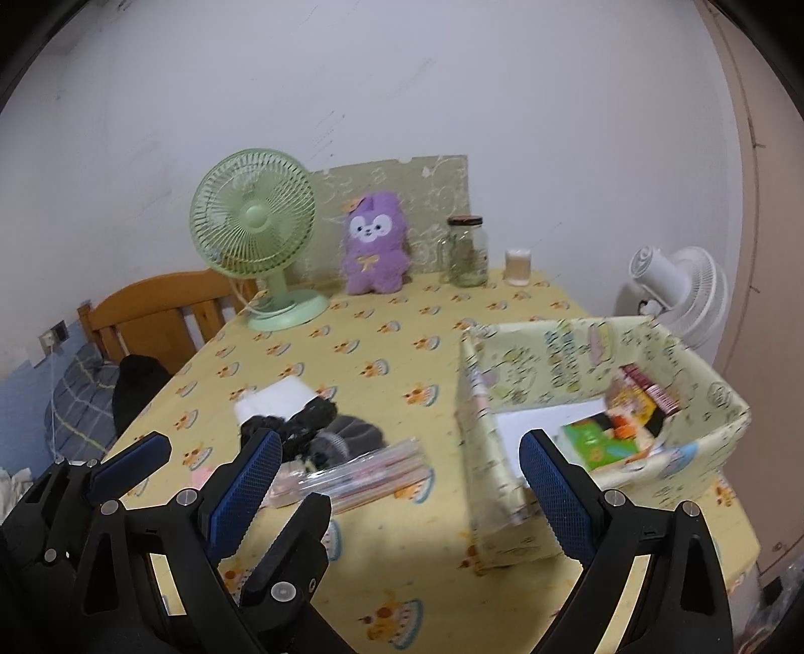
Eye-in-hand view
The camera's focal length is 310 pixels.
Suppose the image is rotated so its right edge becomes the top edge. Would the purple plush toy be above or below the green desk fan? Above
If a ripple spread out evenly in all directions from the camera, which object would it pass first, the purple plush toy or the green desk fan? The green desk fan
Tapping the purple plush toy on its left side as the camera sees it: will that move the purple plush toy away from the green desk fan? Yes
First claim: the green desk fan is not nearer the camera than the purple plush toy. Second claim: the purple plush toy is not nearer the camera than the green desk fan. Which is accurate, the first claim or the second claim? The second claim
